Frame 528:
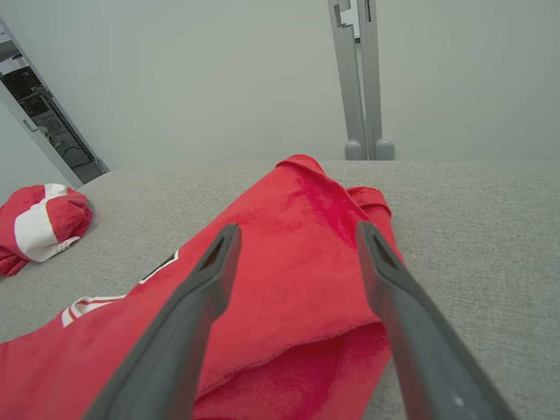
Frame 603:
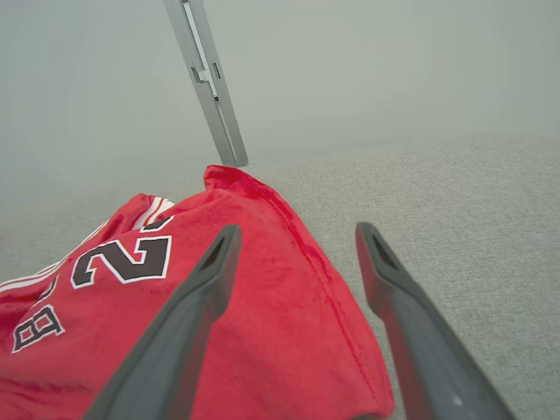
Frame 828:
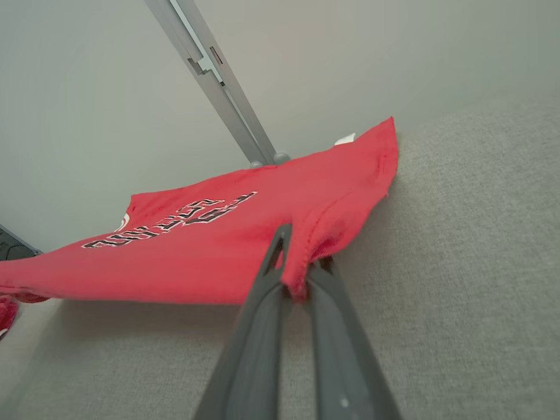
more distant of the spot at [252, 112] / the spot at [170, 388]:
spot at [252, 112]
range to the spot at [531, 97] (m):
0.27
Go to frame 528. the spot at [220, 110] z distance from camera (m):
0.75
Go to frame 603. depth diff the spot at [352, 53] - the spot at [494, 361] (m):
0.48
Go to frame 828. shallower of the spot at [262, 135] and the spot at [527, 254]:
spot at [527, 254]
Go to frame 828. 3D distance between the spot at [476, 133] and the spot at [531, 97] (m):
0.08
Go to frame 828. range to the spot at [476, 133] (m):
0.26
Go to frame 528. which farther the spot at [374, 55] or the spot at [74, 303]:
spot at [374, 55]
